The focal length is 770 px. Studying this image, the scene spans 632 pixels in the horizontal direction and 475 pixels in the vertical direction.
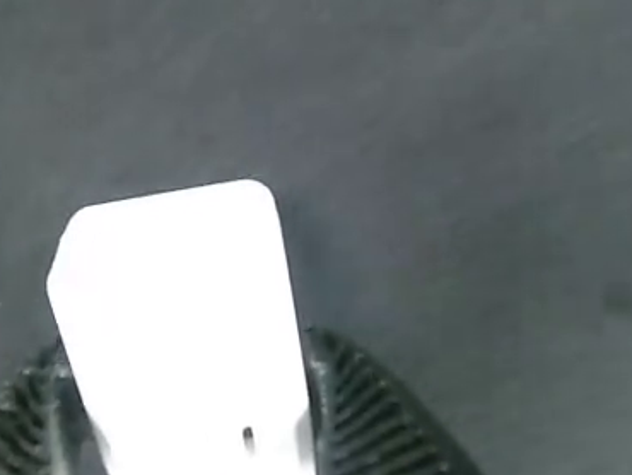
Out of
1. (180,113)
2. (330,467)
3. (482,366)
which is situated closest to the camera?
(330,467)

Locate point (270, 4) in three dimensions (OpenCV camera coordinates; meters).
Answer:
(-0.007, -0.035, 0.118)

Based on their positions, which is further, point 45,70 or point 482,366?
point 482,366

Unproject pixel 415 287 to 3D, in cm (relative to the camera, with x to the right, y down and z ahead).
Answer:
(1.8, 0.9, 14.7)

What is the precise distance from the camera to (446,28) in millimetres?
126

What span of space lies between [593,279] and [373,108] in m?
0.059

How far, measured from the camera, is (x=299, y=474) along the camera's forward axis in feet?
0.396

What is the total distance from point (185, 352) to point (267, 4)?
0.054 meters

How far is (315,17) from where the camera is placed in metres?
0.120

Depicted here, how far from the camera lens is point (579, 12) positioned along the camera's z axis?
0.429 ft

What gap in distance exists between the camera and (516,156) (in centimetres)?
14.0

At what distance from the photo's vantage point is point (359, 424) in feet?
0.345

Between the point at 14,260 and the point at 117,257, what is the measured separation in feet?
0.097

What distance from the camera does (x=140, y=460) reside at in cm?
11.3

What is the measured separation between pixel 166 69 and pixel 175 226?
2.6 centimetres

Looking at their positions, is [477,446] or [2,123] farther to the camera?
[477,446]

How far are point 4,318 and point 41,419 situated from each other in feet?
0.113

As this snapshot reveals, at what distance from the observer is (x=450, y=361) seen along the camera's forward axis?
6.18 inches

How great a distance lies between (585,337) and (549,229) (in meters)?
0.028

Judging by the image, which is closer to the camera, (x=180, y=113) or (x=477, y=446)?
(x=180, y=113)

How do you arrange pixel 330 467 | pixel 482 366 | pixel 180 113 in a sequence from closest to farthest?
pixel 330 467
pixel 180 113
pixel 482 366

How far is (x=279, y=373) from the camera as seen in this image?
0.378 ft

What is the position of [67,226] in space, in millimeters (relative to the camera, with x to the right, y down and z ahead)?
(-41, -2, 125)
